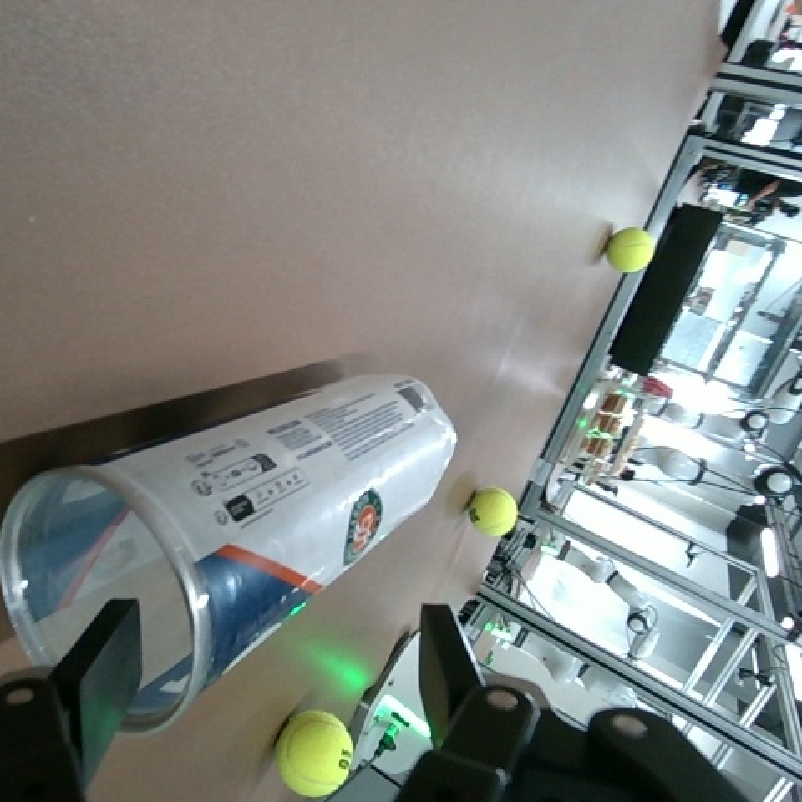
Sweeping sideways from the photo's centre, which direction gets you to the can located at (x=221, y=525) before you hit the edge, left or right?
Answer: left
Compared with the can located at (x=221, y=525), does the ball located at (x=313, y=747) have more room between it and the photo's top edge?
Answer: yes
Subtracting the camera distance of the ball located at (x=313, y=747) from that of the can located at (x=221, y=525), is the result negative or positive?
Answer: negative
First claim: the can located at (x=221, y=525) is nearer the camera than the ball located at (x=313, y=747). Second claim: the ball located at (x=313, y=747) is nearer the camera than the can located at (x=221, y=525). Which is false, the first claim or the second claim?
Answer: the second claim
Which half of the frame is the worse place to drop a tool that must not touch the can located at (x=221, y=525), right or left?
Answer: left
